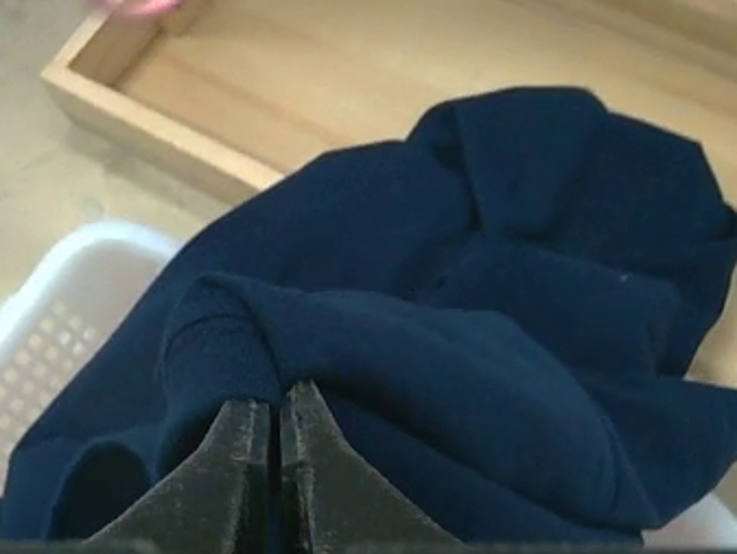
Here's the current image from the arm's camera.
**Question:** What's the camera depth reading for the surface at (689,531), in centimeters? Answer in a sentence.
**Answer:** The surface at (689,531) sits about 33.4 centimeters away.

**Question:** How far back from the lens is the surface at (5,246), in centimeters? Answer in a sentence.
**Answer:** It's roughly 55.7 centimeters from the lens.

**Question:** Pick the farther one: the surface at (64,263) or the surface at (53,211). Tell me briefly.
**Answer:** Farther: the surface at (53,211)

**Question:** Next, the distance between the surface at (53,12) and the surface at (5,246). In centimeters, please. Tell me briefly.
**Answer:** 20.7 centimeters or so.

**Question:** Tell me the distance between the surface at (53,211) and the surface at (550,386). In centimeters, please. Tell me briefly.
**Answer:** approx 46.0 centimeters

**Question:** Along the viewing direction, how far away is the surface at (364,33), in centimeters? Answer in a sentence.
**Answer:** I'd estimate 59.3 centimeters.

